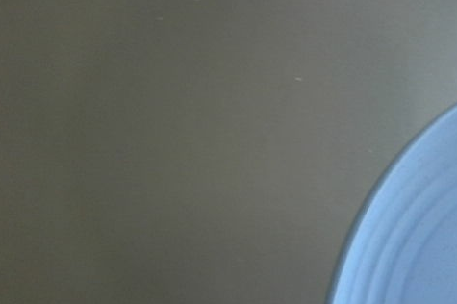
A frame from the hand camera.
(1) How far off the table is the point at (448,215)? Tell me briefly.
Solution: The point at (448,215) is 11.4 centimetres above the table.
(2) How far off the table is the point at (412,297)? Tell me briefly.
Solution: Relative to the table, the height of the point at (412,297) is 11.4 centimetres.
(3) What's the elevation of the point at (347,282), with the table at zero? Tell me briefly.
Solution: Measured up from the table, the point at (347,282) is at 12.0 centimetres.
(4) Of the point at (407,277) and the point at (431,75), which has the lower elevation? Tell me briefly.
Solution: The one that's lower is the point at (431,75).
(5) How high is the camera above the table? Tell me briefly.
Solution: The camera is 26.6 centimetres above the table.
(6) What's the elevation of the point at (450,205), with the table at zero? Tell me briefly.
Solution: Relative to the table, the height of the point at (450,205) is 11.5 centimetres.
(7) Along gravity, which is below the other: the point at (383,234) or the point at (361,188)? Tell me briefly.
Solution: The one that's lower is the point at (361,188).
